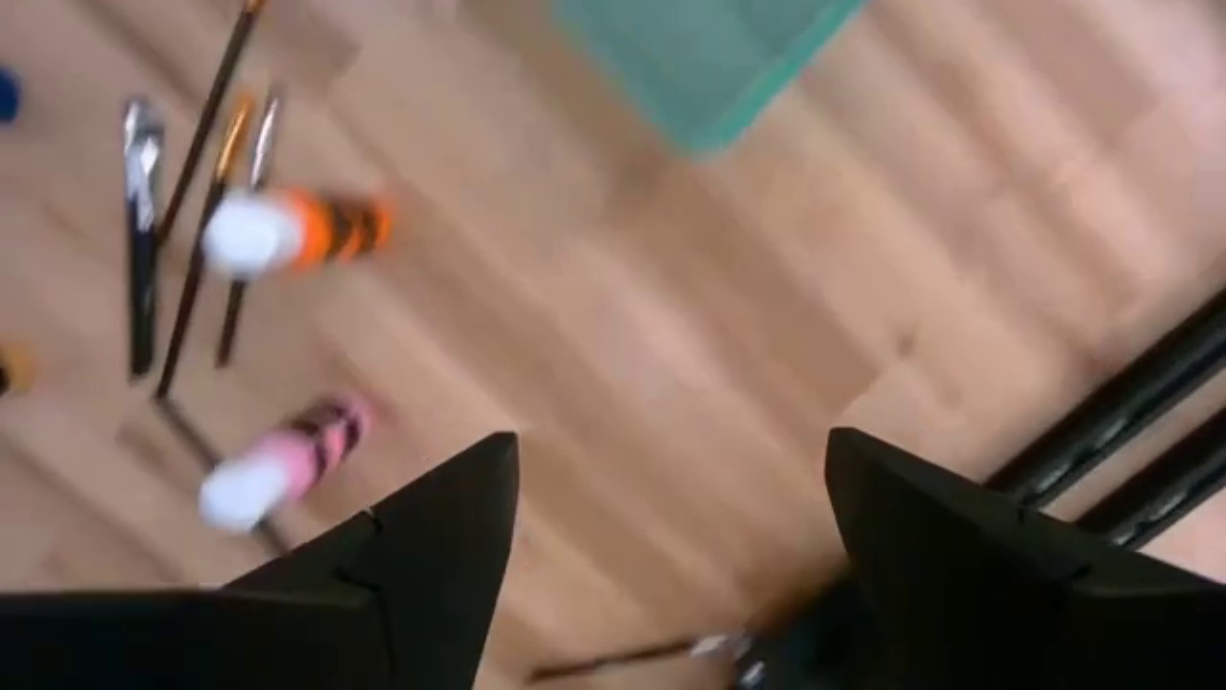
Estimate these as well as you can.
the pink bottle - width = 3.0 centimeters.
